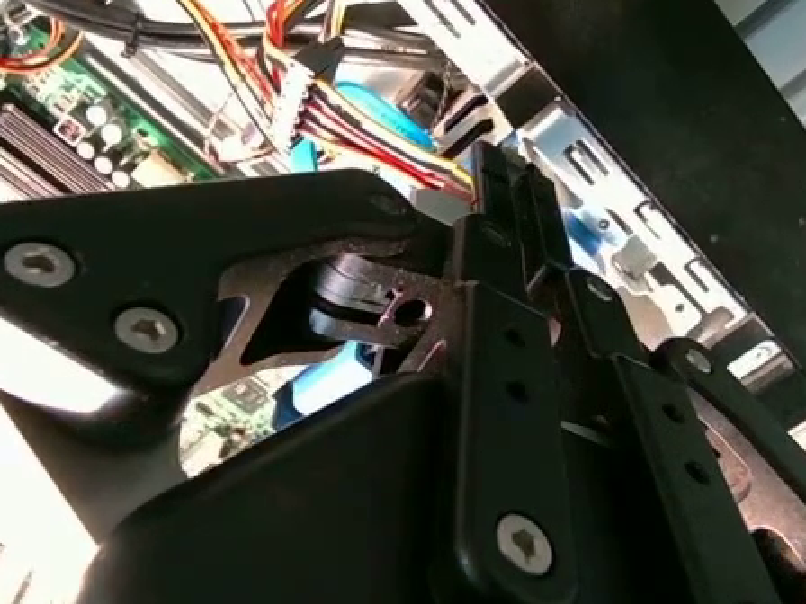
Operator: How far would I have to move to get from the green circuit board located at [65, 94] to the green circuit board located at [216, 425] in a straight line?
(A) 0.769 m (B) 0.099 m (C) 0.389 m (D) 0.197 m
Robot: (D)
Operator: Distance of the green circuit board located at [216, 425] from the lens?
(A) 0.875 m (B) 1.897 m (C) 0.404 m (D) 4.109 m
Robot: (C)
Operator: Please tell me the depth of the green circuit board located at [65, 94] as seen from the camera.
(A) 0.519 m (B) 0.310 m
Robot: (B)
